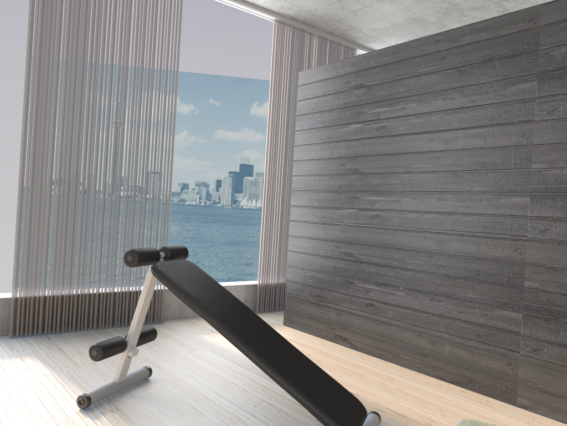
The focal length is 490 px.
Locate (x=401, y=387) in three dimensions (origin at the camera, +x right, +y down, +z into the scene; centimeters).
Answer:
(68, 99, 280)

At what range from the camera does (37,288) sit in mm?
3370

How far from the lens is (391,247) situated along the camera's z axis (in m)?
3.31

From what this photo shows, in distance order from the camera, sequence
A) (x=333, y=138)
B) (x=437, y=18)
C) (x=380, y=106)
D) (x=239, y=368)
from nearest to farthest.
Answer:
(x=239, y=368) → (x=380, y=106) → (x=333, y=138) → (x=437, y=18)

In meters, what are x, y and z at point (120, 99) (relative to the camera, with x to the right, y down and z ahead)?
(-1.22, -0.85, 3.67)

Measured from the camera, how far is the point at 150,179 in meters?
3.85

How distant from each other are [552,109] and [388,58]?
1.21 metres

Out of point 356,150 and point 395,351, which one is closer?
point 395,351

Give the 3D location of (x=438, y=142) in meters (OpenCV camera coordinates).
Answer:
(0.96, -0.44, 3.06)

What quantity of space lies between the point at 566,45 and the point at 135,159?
114 inches

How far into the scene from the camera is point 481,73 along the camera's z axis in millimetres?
2856

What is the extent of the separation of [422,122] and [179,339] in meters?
2.24

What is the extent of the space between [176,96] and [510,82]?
2460mm

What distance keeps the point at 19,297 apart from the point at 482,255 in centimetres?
297

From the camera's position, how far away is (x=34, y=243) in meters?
3.35

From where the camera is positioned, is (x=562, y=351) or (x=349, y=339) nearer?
(x=562, y=351)

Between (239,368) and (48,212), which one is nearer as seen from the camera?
(239,368)

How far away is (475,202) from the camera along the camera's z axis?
2849mm

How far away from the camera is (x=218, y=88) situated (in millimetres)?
32937

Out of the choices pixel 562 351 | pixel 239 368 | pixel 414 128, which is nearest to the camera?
pixel 562 351

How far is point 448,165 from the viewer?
3.00m

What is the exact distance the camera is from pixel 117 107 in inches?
144

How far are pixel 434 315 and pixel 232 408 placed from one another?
1.39 m
